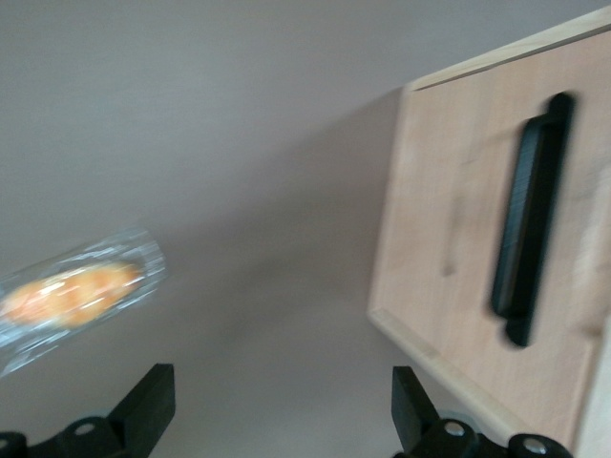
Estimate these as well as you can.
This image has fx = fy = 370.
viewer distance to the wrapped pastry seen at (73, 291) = 41.2 centimeters
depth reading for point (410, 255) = 45.6 centimeters
